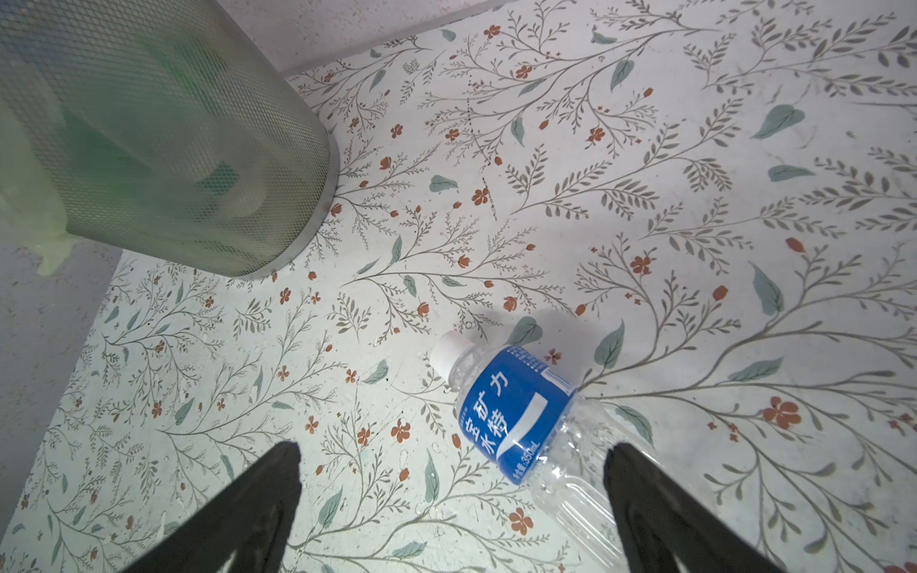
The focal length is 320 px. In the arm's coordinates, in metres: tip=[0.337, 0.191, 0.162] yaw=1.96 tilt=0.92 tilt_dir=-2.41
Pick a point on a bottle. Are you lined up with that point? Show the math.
Bottle: at (539, 430)
Where the gripper would land if it went straight down: (521, 445)
Offset right in the image ≈ 0.010 m
Offset up in the image ≈ 0.007 m
Image right, in the arm's axes = (cos(yaw), sin(yaw)) = (cos(1.96), sin(1.96)) = (-0.379, 0.925)
Image up, in the arm's axes = (-sin(yaw), cos(yaw)) = (-0.925, -0.379)
Move = offset right * image right + offset up * image up = 0.010 * (-0.379, 0.925) + 0.007 * (-0.925, -0.379) = (-0.010, 0.007) m
Goal = tip + move = (0.337, 0.191) + (-0.010, 0.007) = (0.327, 0.198) m
Distance to move = sqrt((-0.010)^2 + 0.007^2) = 0.012 m
Lined up (within 0.02 m)? 0.012 < 0.02, so yes
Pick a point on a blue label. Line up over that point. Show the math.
Blue label: at (517, 400)
Where the gripper would land if it went straight down: (521, 445)
Offset right in the image ≈ 0.000 m
Offset up in the image ≈ 0.021 m
Image right, in the arm's axes = (cos(yaw), sin(yaw)) = (cos(1.96), sin(1.96)) = (-0.379, 0.925)
Image up, in the arm's axes = (-sin(yaw), cos(yaw)) = (-0.925, -0.379)
Move = offset right * image right + offset up * image up = 0.000 * (-0.379, 0.925) + 0.021 * (-0.925, -0.379) = (-0.019, -0.008) m
Goal = tip + move = (0.337, 0.191) + (-0.019, -0.008) = (0.318, 0.183) m
Distance to move = sqrt((-0.019)^2 + (-0.008)^2) = 0.021 m
Lined up before moving (within 0.02 m)? 0.021 >= 0.02, so no
